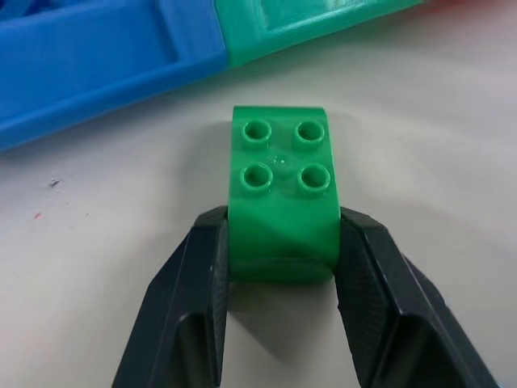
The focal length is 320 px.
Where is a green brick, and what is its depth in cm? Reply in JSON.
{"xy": [283, 190], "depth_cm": 9.0}
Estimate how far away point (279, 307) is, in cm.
9.3
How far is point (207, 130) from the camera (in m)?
0.119
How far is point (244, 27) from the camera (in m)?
0.104
